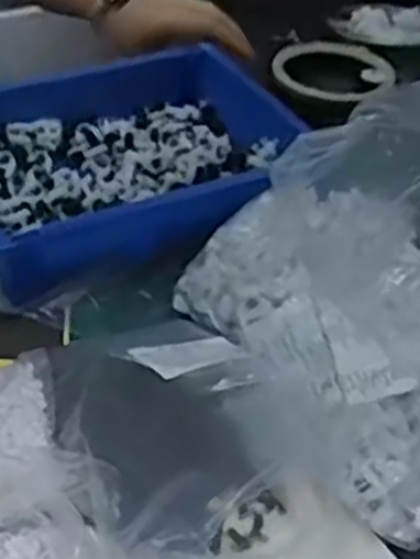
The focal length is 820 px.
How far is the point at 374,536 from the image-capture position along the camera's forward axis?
46.7cm

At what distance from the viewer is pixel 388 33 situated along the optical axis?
1.06m

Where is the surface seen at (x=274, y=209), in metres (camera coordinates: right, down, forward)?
(0.042, -0.046, 0.581)

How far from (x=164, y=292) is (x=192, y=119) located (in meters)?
0.21

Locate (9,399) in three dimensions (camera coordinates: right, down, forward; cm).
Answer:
(-12.1, 7.2, 48.3)

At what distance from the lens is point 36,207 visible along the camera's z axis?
0.66m

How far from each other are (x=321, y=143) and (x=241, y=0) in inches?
28.16

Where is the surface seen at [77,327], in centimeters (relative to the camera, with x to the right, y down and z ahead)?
(-10.1, 3.7, 62.1)

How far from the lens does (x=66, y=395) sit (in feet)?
1.57

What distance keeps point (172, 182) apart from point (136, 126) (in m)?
0.11

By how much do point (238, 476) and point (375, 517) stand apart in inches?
3.16

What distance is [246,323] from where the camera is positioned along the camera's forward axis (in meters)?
0.52

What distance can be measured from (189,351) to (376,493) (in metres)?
0.14

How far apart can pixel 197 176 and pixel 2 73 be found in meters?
0.38

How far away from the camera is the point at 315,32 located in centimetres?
115.4

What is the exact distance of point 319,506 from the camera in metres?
0.46

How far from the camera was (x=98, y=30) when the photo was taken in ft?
2.94

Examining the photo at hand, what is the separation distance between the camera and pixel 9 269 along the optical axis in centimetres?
59.9
